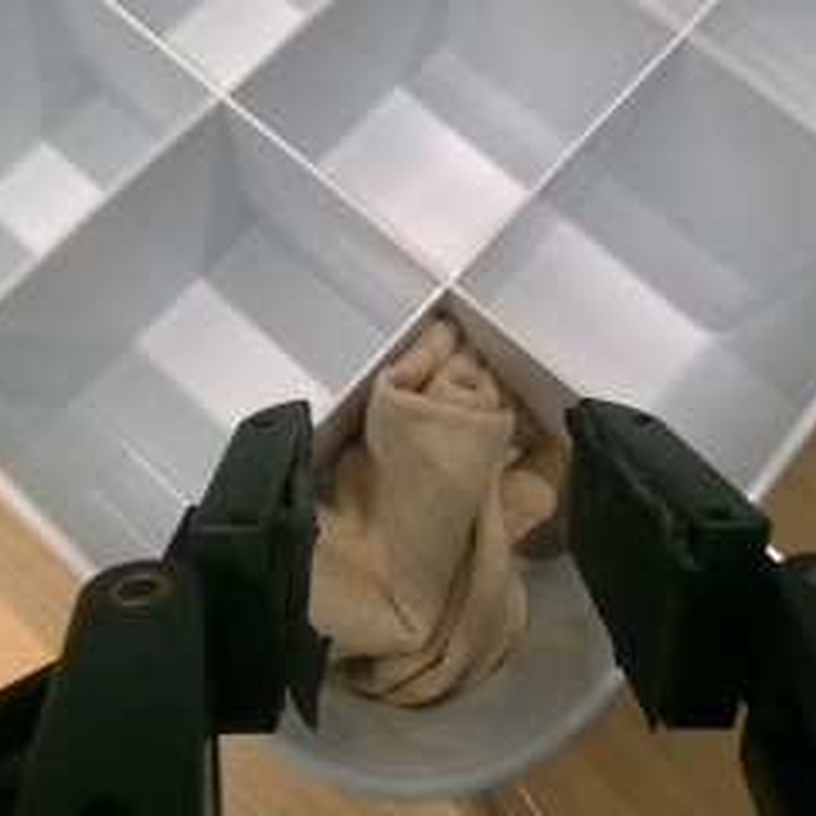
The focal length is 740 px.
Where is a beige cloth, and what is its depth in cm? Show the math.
Position in the image: (426, 511)
Edge pixels: (387, 700), (474, 351)
Size in the image = sqrt((474 - 387)**2 + (700 - 351)**2) = 360 px
True size ~ 6.9 cm
Distance = focal length * true size / size in the image = 740 * 6.9 / 360 = 14.2 cm
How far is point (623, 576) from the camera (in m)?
0.080
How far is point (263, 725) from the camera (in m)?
0.071
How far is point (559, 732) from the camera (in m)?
0.105
